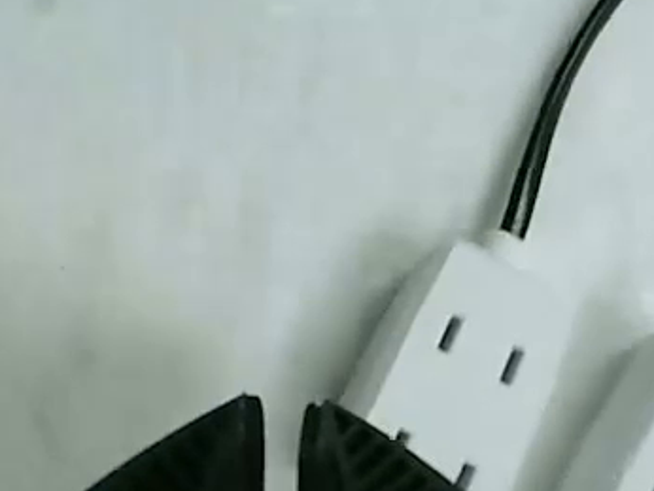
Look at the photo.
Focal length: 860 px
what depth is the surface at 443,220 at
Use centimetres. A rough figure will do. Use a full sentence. Measured from the camera, the surface at 443,220 is 17 cm away.
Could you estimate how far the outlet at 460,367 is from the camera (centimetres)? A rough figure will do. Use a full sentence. The camera's distance to the outlet at 460,367 comes out to 15 cm.
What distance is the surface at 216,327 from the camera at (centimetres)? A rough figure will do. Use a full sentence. From where the picture was taken, the surface at 216,327 is about 16 cm away.
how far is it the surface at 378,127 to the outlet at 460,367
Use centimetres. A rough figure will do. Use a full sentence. As the crow flies, the surface at 378,127 to the outlet at 460,367 is 5 cm.
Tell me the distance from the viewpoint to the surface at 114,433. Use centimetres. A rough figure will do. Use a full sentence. The surface at 114,433 has a depth from the camera of 15 cm.
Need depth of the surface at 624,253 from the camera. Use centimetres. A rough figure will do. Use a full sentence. The distance from the camera to the surface at 624,253 is 17 cm.
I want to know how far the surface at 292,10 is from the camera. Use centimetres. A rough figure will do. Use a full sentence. The camera's distance to the surface at 292,10 comes out to 18 cm.
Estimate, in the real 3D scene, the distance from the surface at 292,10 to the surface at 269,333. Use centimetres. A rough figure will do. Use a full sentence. Measured in 3D, the distance from the surface at 292,10 to the surface at 269,333 is 7 cm.
